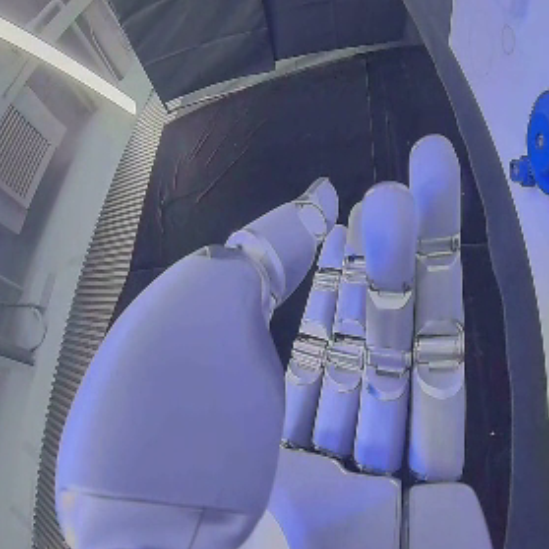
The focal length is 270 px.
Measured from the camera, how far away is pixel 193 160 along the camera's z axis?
1.17 m

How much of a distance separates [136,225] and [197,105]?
653mm

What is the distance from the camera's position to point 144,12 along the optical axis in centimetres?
91.5

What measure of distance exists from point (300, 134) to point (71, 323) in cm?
125.8

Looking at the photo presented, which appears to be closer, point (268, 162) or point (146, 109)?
point (268, 162)

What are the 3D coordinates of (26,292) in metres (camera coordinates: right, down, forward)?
(-1.691, 0.073, 1.341)

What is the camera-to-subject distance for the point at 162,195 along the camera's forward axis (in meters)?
1.16

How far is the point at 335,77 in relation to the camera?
3.371 ft

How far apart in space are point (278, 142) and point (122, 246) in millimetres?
801

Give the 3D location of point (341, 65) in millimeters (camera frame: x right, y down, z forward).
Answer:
(303, -746, 1046)

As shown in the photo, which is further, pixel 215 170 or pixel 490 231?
pixel 215 170

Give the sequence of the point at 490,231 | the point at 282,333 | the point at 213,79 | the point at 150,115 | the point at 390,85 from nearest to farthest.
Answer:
the point at 490,231 → the point at 282,333 → the point at 390,85 → the point at 213,79 → the point at 150,115

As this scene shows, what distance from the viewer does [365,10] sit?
0.95 meters

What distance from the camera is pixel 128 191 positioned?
1.29 metres

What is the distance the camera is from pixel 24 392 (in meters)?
1.04

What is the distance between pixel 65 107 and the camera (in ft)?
5.75

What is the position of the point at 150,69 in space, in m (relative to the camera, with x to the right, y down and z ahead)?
(-0.630, -0.863, 1.151)

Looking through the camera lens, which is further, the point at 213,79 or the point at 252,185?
the point at 213,79

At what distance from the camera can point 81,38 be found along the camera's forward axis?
1.85 metres

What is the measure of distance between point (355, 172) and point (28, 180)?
205.6 cm

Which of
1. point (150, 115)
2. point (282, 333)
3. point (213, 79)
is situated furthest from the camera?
point (150, 115)

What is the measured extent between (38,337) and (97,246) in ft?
1.88

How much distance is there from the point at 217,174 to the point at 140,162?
63.4cm
